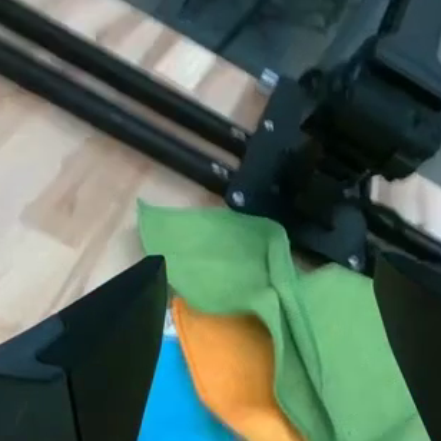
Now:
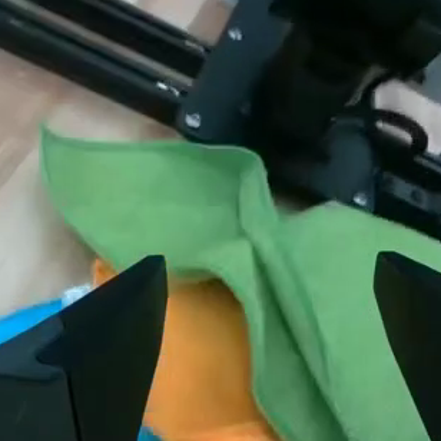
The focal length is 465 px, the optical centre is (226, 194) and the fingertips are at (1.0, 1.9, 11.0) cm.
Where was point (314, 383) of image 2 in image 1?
[313, 389]
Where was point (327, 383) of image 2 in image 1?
[321, 391]
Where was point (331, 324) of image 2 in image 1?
[327, 352]
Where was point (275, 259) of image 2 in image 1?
[293, 305]
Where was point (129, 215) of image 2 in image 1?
[193, 265]
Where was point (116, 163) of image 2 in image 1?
[186, 227]
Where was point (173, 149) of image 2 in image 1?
[225, 218]
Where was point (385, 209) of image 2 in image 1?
[372, 270]
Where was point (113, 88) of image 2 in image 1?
[181, 166]
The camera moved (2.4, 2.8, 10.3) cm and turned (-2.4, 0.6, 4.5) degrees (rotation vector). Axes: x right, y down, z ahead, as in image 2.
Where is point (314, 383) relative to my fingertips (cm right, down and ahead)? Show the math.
Same point in image 1: (313, 389)
Lens distortion: small
With the camera's turn undone = (313, 389) rotated by (2.4, -0.6, -4.5) degrees = (321, 359)
Disparity in y = 359 − 383 = -24 px
Pixels from centre = 359 − 194 = 165 px
Depth = (focal length × move down − pixels from centre × move ahead) / disparity = (465 × 2.8 − 165 × 10.3) / (-24) = (1302 − 1699.5) / (-24) = -397.5 / (-24) = 16.6 cm
Right of the camera = (x − centre x) × depth / focal length = (314 − 226) × 16.6 / 465 = 3.1 cm
Down from the camera = (y − centre y) × depth / focal length = (383 − 194) × 16.6 / 465 = 6.7 cm
Offset = (right, down, depth) − fingertips = (3.1, 6.7, 16.6) − (1.0, 1.9, 11.0) = (2.1, 4.8, 5.6) cm
Between the fingers? no
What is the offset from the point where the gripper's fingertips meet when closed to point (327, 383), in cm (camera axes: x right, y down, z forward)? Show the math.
Same point in image 1: (321, 391)
Lens distortion: small
With the camera's turn undone = (321, 391) rotated by (2.4, -0.6, -4.5) degrees = (329, 360)
Disparity in y = 360 − 383 = -23 px
Pixels from centre = 360 − 194 = 166 px
Depth = (focal length × move down − pixels from centre × move ahead) / disparity = (465 × 2.8 − 166 × 10.3) / (-23) = (1302 − 1709.8) / (-23) = -407.8 / (-23) = 17.7 cm
Right of the camera = (x − centre x) × depth / focal length = (327 − 226) × 17.7 / 465 = 3.8 cm
Down from the camera = (y − centre y) × depth / focal length = (383 − 194) × 17.7 / 465 = 7.2 cm
Offset = (right, down, depth) − fingertips = (3.8, 7.2, 17.7) − (1.0, 1.9, 11.0) = (2.8, 5.3, 6.7) cm
Between the fingers? no
